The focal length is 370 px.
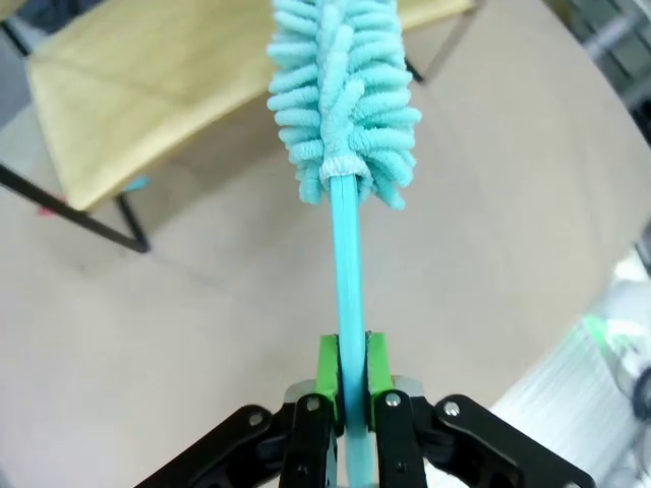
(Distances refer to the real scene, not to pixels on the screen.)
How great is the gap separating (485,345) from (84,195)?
436mm

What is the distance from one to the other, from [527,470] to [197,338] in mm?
357

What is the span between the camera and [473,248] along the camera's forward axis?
42.6cm

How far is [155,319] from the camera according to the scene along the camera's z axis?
1.202ft

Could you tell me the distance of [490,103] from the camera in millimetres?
466

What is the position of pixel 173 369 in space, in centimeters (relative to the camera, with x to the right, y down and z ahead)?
(-17.0, 12.9, 36.1)

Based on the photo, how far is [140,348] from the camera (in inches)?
14.13

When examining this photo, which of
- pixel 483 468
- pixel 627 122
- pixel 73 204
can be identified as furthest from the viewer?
pixel 627 122

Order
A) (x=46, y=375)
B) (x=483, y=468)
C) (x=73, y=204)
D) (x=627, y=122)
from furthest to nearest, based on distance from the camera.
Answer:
(x=627, y=122) → (x=46, y=375) → (x=73, y=204) → (x=483, y=468)

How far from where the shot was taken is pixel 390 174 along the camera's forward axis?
13.5 centimetres

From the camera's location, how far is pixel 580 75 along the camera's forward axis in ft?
1.680

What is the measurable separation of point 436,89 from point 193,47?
33.1cm

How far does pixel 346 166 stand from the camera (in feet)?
0.406

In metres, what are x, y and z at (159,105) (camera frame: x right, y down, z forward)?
(-0.127, -0.108, 0.239)

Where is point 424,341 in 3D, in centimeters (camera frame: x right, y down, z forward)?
(10.6, 10.2, 40.1)

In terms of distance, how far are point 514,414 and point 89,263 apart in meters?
0.682

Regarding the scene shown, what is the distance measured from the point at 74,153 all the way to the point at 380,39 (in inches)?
9.27

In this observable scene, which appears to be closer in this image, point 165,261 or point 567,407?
point 165,261

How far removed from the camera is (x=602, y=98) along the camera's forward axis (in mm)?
513

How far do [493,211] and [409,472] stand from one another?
0.421m

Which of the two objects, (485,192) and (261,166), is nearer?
(261,166)

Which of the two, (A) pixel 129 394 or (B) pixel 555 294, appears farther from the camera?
(B) pixel 555 294

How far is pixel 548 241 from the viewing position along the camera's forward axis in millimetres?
443
